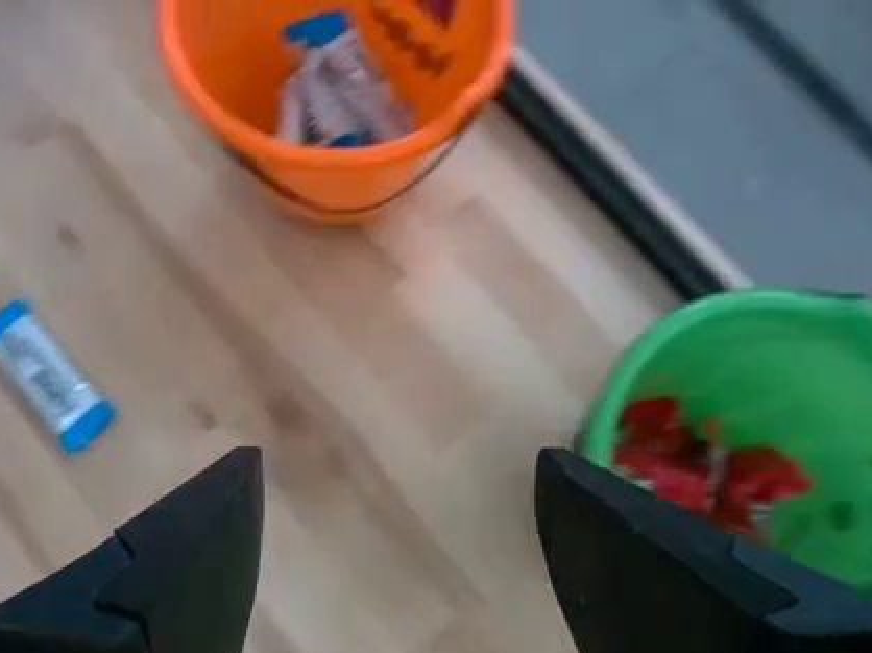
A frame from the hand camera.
Seen from the wrist camera, the green pail @ x=793, y=451 is offset from the fingertips by 217 mm right.
The forward distance from the fingertips along the approach axis to the green pail @ x=793, y=451 is 218 mm.
